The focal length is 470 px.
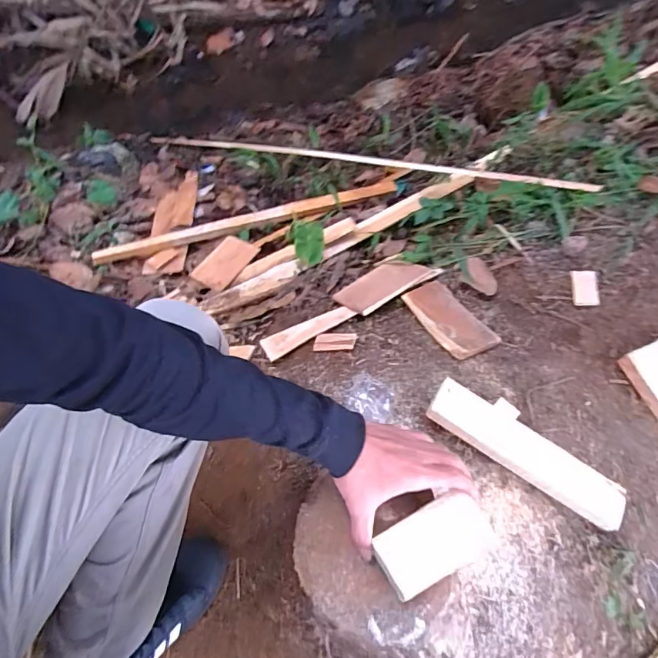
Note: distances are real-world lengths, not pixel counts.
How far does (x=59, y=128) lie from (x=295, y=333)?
60.92 inches

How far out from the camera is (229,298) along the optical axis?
1.05 meters

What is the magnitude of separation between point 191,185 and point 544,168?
90.6 centimetres

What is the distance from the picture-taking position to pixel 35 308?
12.36 inches

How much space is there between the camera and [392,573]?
46.9cm

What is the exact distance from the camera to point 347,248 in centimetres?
112.8

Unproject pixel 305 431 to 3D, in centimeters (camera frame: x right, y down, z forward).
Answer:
(-2.4, 9.9, 44.5)

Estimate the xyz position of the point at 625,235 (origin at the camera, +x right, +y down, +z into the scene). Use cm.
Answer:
(54.2, -17.0, 89.0)

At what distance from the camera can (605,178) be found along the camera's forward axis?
94.5 centimetres

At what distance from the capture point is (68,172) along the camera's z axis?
129.5 centimetres

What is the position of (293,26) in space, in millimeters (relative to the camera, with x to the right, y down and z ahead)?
(-166, -1377, 2145)

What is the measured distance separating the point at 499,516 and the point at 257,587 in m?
0.35

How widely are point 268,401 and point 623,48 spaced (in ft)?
5.69

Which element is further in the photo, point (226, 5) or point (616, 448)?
point (226, 5)

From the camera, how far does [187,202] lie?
1.29 meters

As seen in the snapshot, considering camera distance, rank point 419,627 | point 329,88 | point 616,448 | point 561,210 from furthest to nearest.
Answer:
1. point 329,88
2. point 561,210
3. point 616,448
4. point 419,627

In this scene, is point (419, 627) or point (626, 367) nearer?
point (419, 627)

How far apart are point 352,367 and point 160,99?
171.1 cm

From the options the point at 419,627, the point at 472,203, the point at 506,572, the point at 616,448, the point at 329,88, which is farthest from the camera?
the point at 329,88

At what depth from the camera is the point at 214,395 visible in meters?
0.40

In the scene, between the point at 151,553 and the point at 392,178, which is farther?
the point at 392,178

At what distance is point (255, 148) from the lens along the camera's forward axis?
1.45m

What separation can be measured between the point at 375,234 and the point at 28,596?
94.5cm
